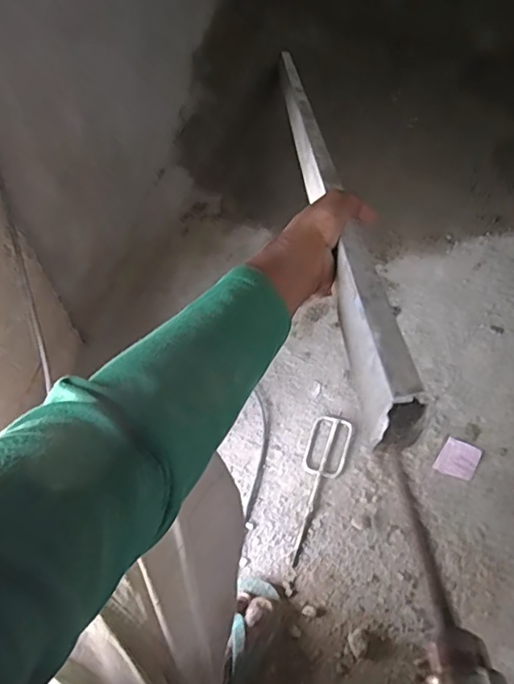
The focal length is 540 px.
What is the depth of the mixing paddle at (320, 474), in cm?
82.0
